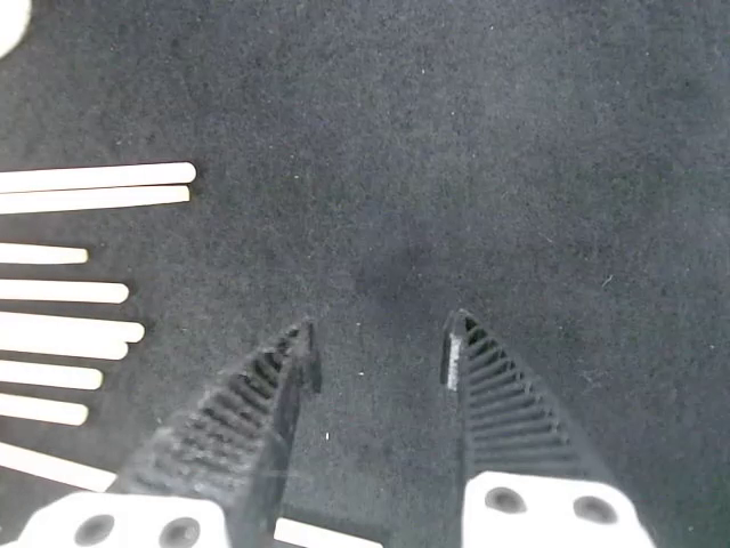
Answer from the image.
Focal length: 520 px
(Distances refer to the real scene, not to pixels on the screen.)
point (x=720, y=525) distance from point (x=317, y=236): 16 cm
depth reading for point (x=253, y=430): 9 cm
point (x=720, y=525) distance from viewpoint: 17 cm
